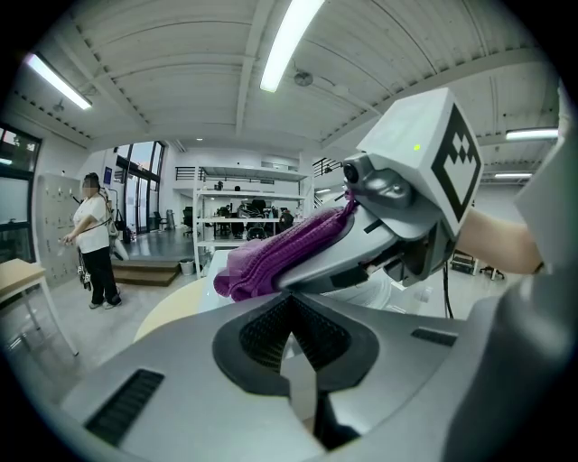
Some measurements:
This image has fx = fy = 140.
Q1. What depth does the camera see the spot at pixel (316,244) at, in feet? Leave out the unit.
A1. 0.3

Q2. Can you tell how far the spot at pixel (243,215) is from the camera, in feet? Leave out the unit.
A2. 7.4

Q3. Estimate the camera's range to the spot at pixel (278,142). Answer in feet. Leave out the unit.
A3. 8.6

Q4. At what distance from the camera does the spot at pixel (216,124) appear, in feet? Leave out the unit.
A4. 6.9

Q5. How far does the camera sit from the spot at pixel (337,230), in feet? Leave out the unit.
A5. 0.3

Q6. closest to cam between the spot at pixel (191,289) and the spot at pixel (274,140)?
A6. spot at pixel (191,289)

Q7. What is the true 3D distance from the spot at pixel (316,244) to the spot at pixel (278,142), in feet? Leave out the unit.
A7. 10.3

